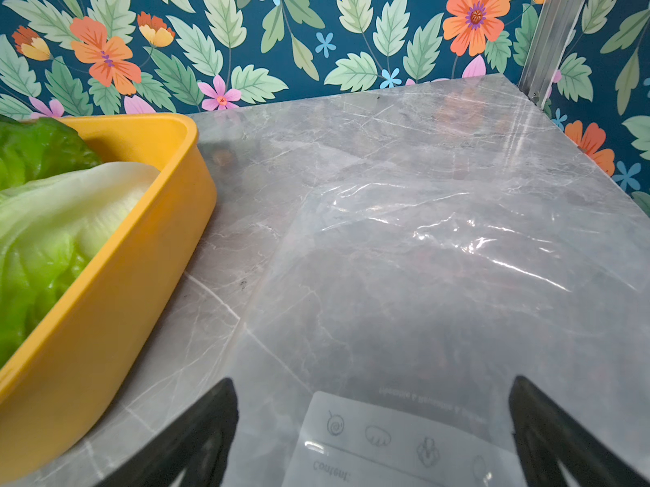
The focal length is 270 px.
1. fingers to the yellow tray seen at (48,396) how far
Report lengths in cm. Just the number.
14.6
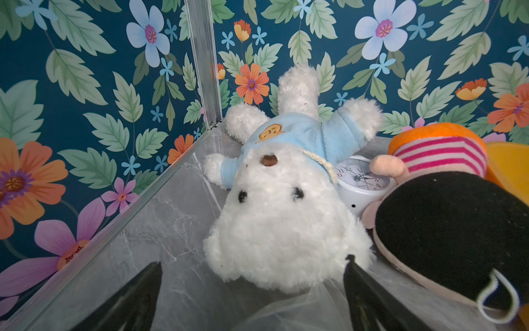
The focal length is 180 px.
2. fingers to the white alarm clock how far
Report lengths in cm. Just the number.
18.0
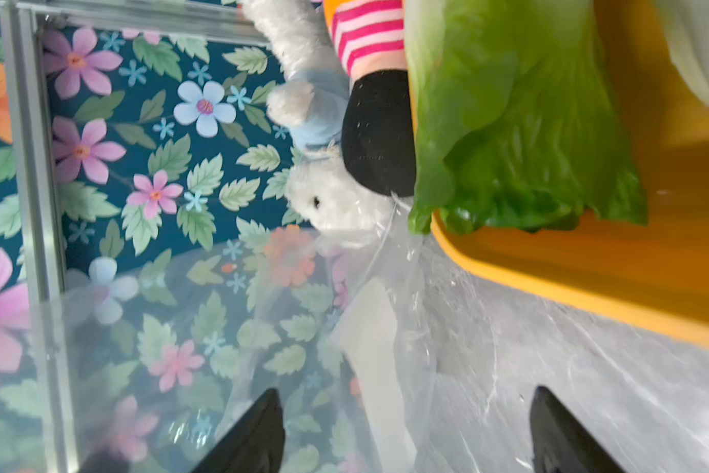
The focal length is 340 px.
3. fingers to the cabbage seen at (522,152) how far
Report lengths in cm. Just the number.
9.3
